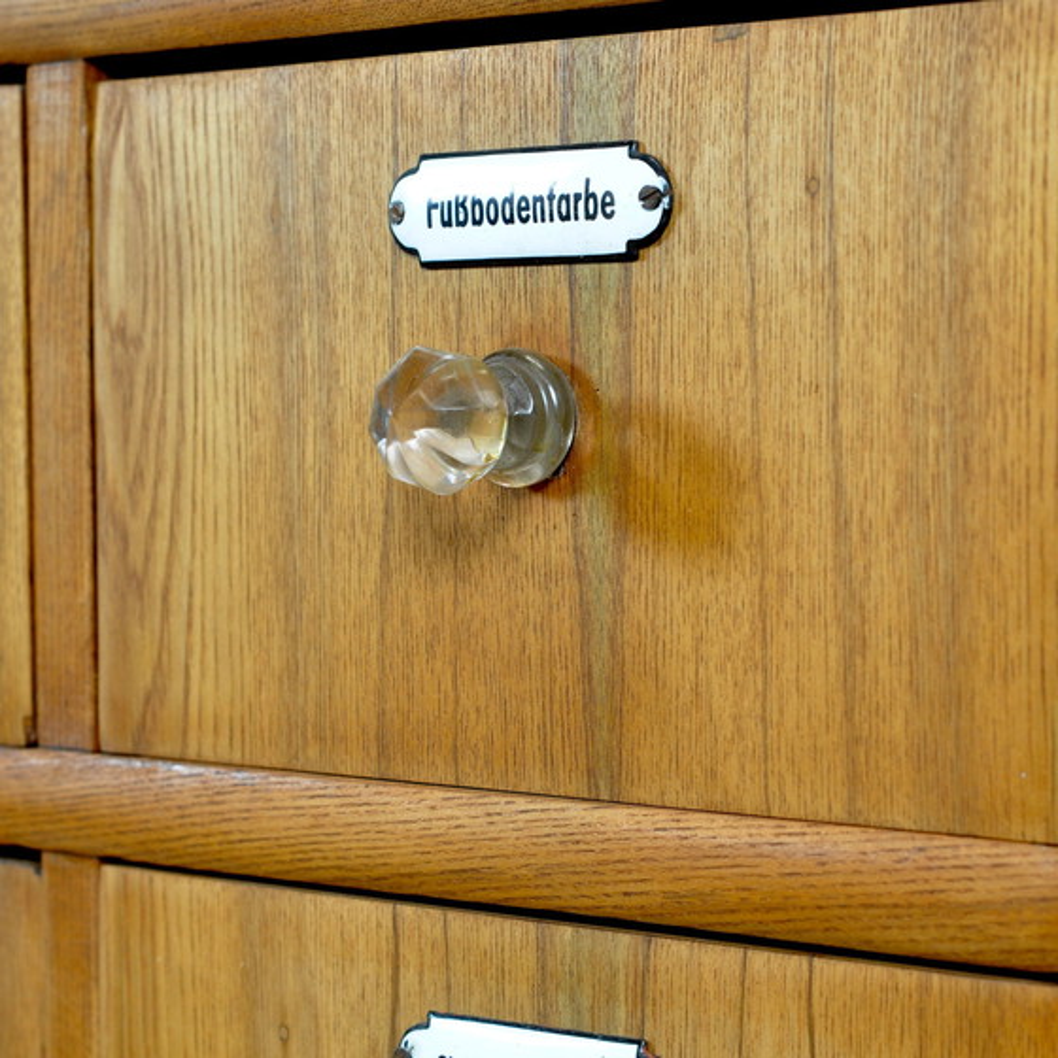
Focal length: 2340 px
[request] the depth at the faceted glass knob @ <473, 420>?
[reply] The distance between the lens and the faceted glass knob @ <473, 420> is 45.8 centimetres.
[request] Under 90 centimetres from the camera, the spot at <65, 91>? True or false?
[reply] true
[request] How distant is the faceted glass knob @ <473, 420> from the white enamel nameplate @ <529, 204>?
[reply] Measured point to point, the white enamel nameplate @ <529, 204> and the faceted glass knob @ <473, 420> are 5.4 centimetres apart.
